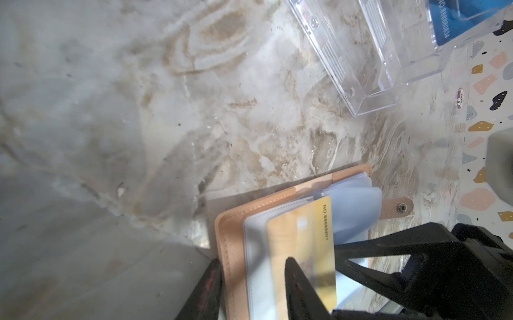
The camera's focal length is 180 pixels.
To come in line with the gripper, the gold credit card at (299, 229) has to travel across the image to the left.
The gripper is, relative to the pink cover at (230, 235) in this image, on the right.
